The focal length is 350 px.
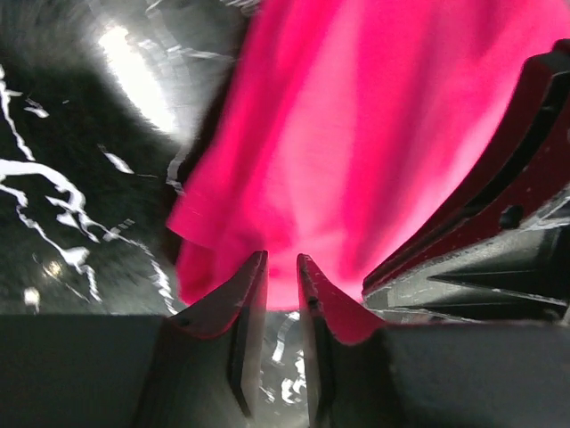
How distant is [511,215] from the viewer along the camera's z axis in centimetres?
11.1

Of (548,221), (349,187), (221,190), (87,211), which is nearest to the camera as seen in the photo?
(548,221)

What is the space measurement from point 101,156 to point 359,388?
112mm

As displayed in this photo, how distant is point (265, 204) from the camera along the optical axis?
15.2 centimetres

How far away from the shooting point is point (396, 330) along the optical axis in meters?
0.034

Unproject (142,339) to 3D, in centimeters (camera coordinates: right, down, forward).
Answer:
(-1.4, 1.2, 3.5)

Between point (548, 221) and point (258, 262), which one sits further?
point (258, 262)

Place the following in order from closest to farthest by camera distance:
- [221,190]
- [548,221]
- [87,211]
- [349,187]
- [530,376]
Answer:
[530,376] → [548,221] → [87,211] → [221,190] → [349,187]

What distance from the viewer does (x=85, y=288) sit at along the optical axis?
13.7cm

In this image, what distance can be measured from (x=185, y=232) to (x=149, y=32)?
0.245ft

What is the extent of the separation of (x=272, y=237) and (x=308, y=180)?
0.031 m

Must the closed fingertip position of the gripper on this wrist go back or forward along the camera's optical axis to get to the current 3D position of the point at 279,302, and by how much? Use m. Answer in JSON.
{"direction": "forward", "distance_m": 0.031}

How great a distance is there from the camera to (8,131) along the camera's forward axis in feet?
0.333

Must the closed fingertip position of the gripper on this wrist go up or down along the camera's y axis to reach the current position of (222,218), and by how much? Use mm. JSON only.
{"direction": "up", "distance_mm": 19}

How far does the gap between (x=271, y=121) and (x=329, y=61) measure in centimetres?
3.4

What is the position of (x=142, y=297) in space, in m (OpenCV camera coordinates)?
(-0.064, 0.036, 0.154)

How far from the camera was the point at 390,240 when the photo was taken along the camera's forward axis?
0.622ft

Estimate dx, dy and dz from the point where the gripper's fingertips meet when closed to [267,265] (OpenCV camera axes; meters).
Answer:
(-0.006, 0.001, 0.001)

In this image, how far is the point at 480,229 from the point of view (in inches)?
4.74

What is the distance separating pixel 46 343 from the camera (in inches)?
1.30

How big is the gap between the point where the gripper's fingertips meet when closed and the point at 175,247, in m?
0.048

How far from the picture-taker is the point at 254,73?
131mm

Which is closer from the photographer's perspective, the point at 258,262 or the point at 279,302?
the point at 258,262

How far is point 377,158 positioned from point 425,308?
0.075 metres

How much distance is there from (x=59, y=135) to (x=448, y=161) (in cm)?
17.7

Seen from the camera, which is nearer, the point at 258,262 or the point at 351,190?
the point at 258,262

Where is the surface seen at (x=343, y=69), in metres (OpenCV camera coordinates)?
(0.024, -0.063, 0.146)
